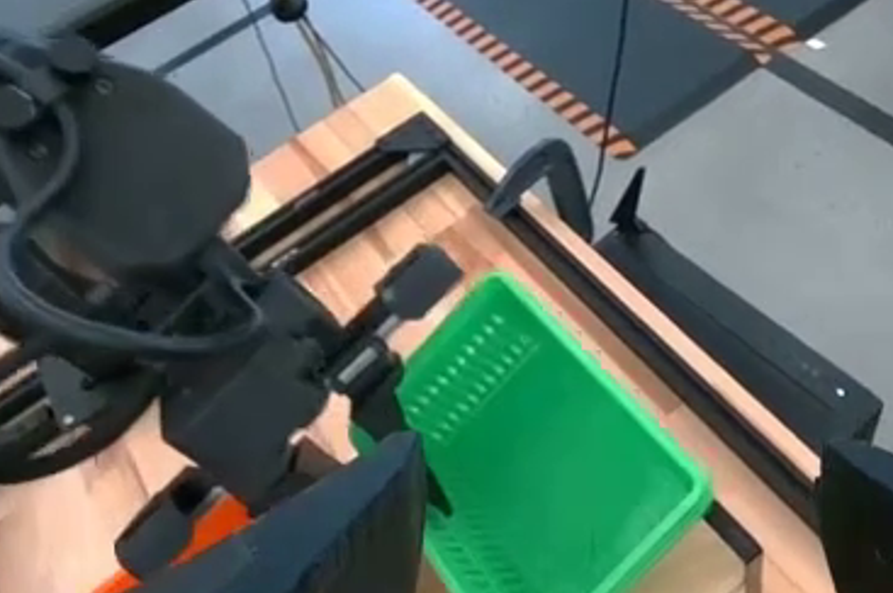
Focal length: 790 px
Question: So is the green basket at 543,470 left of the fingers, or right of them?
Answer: left

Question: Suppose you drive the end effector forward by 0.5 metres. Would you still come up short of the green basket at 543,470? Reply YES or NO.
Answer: NO

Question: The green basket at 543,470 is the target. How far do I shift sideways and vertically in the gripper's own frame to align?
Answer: left: 0.017 metres, then down: 0.169 metres

